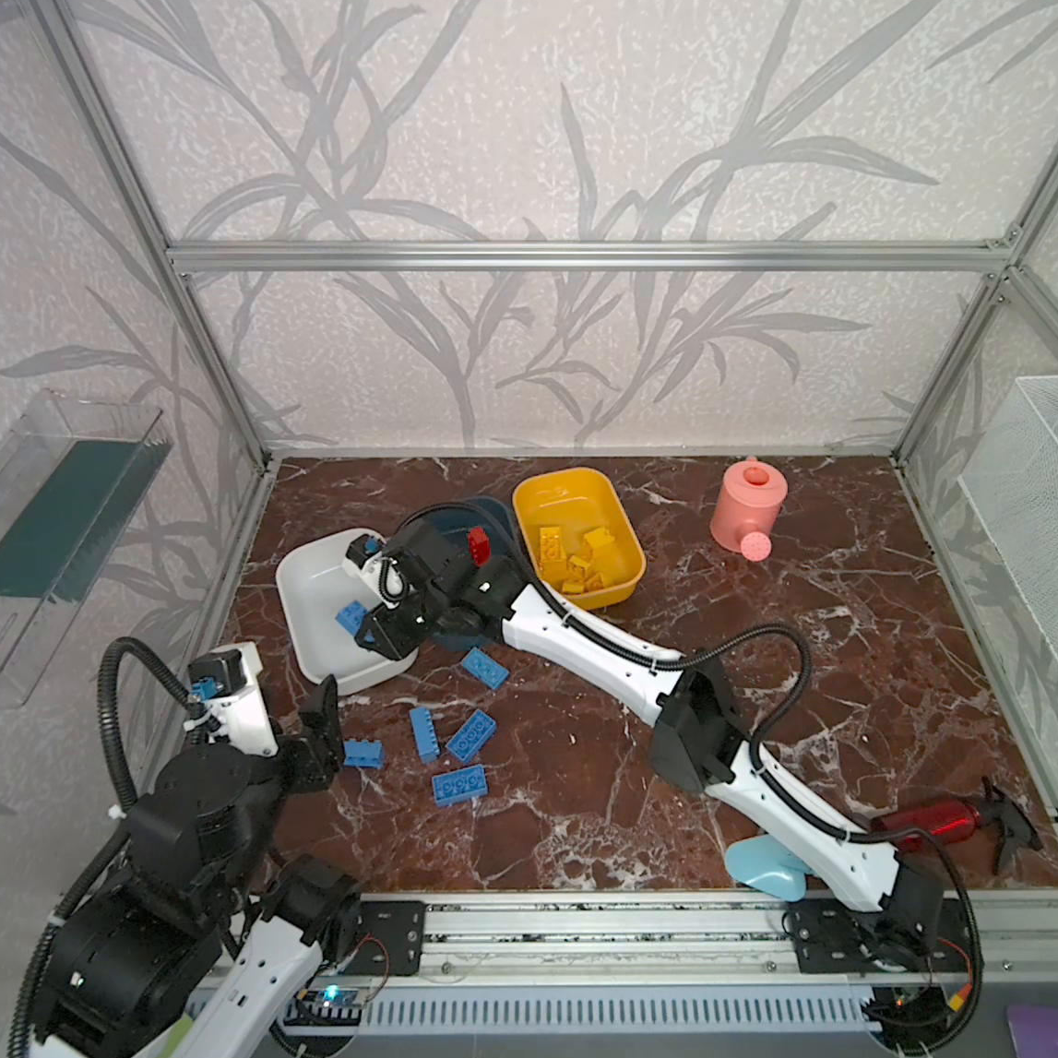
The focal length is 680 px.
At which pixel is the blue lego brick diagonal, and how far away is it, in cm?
(477, 730), 88.6 cm
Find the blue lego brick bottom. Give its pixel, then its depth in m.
(462, 784), 0.845 m
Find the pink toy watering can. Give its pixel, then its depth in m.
(753, 491), 1.022 m
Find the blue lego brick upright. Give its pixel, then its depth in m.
(422, 716), 0.894 m
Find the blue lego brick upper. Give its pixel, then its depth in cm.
(489, 668), 95.9 cm
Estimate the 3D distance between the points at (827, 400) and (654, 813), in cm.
76.3
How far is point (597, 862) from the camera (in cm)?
80.2
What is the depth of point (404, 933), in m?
0.746
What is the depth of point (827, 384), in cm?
117.4
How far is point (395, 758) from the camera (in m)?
0.883
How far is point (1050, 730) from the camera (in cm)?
93.1
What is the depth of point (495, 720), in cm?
89.2
